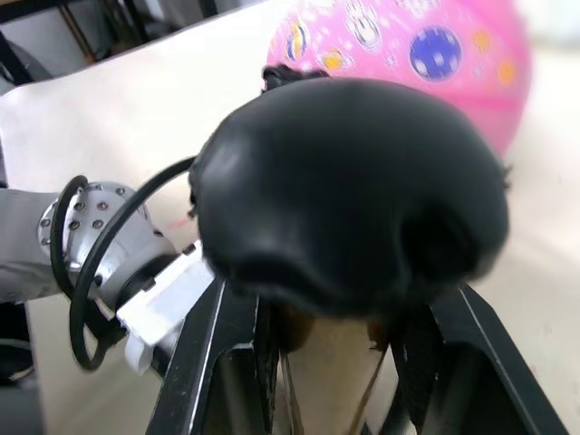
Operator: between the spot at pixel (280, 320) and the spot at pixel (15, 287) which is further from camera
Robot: The spot at pixel (15, 287)
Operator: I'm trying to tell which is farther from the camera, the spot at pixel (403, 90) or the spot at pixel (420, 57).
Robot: The spot at pixel (420, 57)
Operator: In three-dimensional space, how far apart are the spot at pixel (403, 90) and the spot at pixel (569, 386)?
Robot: About 190 mm
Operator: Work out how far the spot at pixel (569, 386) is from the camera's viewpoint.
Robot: About 168 mm
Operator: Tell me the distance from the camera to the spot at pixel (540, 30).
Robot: About 411 mm
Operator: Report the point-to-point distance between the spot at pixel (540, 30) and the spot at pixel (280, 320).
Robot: About 517 mm
